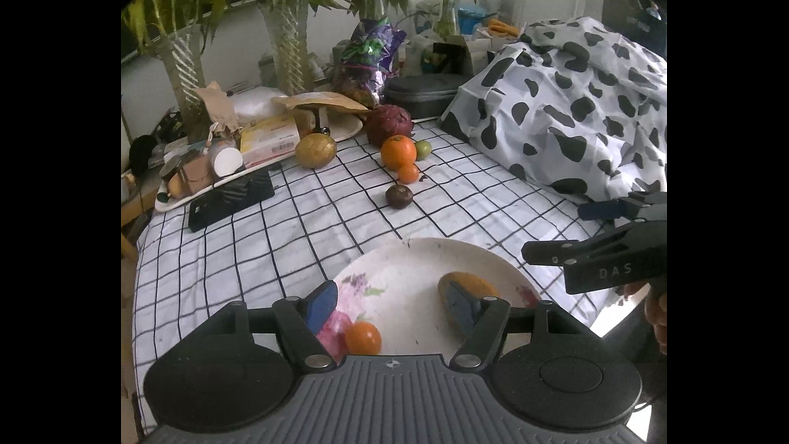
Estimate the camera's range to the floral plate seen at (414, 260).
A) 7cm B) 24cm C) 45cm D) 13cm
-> B)
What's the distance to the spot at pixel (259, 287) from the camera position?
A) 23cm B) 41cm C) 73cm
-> A)
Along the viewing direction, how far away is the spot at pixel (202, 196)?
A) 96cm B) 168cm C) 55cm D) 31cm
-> D)
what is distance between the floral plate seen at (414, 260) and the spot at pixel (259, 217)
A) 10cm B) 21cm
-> B)
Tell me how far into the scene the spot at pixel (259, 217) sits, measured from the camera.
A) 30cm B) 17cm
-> A)
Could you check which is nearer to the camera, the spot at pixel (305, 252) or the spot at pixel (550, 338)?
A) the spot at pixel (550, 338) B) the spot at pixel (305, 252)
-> A)
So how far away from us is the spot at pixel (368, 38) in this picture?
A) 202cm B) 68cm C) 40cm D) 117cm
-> C)
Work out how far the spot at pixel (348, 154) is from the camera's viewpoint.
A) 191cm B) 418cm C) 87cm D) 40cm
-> D)
